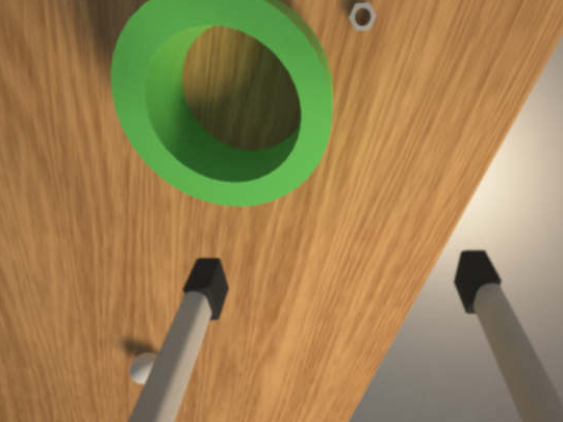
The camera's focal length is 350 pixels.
1. Left or right of the gripper: the nut?
Right
2. How far off is the roll of tape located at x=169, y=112 from the hand's fingertips in centimetres?
13.7cm
3. How far forward must the end effector still travel before its fingertips come level with pixel x=202, y=379 in centimetres?
10.4cm
4. Along the approach direction, how far is the bulb past the fingertips in centimetres?
8.7cm
5. What distance along the pointing axis separates the jaws from the nut in centimetres?
11.9cm
6. Estimate the distance between the camera and pixel x=110, y=263. Give it in centimetres.
28.2cm
